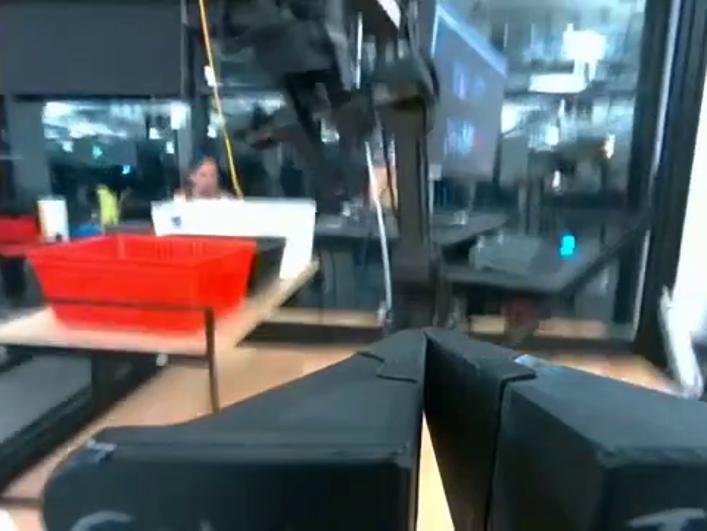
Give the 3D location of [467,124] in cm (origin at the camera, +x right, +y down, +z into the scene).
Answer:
(28.6, -35.2, 117.9)

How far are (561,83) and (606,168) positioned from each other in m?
0.581

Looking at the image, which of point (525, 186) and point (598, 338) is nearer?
point (598, 338)

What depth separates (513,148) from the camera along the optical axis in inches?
112.08

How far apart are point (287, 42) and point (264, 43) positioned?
0.019 metres

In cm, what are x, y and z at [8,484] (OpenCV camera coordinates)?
(-31.0, 19.7, 43.9)

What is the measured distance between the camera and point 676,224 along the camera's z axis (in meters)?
0.695

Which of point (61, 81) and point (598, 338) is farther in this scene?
point (61, 81)

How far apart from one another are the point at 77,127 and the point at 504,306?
9.220 feet

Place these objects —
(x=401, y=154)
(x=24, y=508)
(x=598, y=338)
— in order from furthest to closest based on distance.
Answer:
(x=598, y=338)
(x=401, y=154)
(x=24, y=508)

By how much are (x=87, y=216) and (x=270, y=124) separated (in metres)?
2.887

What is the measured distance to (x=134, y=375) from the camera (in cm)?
68.9

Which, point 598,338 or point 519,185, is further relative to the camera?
point 519,185

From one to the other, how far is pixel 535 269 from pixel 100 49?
9.229 ft

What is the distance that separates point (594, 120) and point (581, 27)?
539 millimetres

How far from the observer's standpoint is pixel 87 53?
278.3 centimetres

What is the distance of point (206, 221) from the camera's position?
2.204 feet

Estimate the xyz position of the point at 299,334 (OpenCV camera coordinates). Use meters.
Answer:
(-0.094, 0.121, 0.848)

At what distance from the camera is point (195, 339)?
0.392 meters

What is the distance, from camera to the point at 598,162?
9.267 ft

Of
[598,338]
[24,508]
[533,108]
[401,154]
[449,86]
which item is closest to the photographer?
[24,508]

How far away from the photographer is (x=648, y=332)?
73.2 centimetres

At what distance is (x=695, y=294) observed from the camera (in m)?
2.362
